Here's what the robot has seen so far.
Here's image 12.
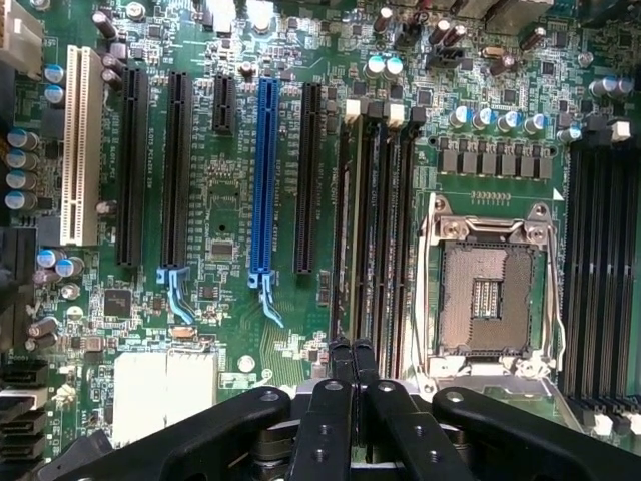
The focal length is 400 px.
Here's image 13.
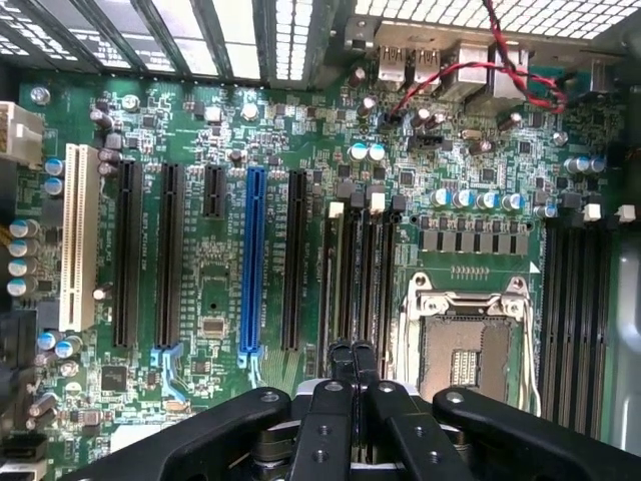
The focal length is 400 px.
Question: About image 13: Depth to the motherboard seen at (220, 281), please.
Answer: 7.9 inches

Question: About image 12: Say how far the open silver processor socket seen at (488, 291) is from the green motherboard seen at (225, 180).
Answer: 5.7 inches

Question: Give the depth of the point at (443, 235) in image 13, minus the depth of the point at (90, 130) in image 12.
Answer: 1.3 inches

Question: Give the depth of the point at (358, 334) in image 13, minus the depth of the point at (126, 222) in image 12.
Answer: 1.1 inches

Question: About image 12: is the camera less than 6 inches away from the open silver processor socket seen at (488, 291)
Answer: no

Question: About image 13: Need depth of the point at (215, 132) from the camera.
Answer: 7.8 inches

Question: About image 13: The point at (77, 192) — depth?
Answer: 7.1 inches

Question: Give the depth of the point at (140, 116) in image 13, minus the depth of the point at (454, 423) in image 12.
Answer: 3.8 inches

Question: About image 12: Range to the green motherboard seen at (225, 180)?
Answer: 7.5 inches

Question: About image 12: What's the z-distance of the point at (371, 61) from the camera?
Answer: 7.4 inches

